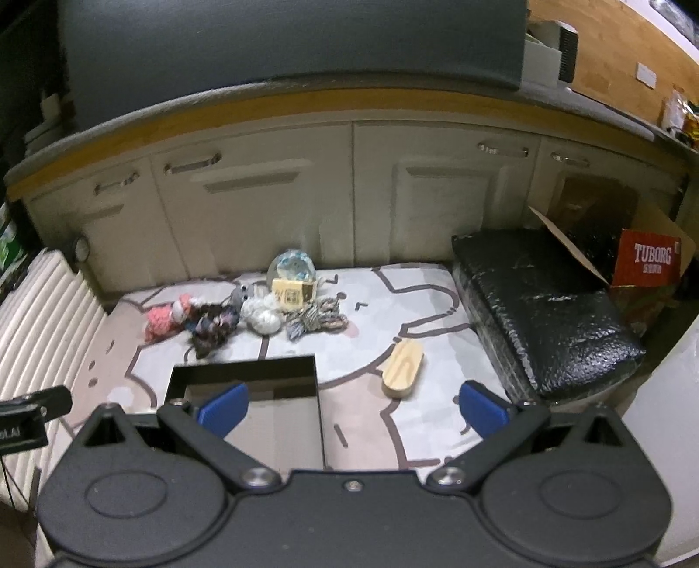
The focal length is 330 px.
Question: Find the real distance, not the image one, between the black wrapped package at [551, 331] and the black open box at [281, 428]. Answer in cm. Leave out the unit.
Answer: 39.5

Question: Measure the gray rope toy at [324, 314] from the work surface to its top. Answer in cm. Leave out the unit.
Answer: 4.1

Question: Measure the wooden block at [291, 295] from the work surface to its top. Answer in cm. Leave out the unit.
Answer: 4.6

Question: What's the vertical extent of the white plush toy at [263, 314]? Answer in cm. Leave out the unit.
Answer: 4.7

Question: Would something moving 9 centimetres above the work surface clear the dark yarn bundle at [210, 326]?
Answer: yes

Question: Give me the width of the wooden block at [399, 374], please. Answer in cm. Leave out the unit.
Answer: 4.3

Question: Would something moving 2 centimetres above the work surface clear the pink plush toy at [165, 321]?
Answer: no

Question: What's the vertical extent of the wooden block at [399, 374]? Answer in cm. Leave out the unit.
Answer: 2.1

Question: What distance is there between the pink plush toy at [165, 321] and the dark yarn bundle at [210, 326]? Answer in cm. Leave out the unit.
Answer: 10.6

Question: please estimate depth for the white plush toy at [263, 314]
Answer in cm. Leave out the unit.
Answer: 49.8

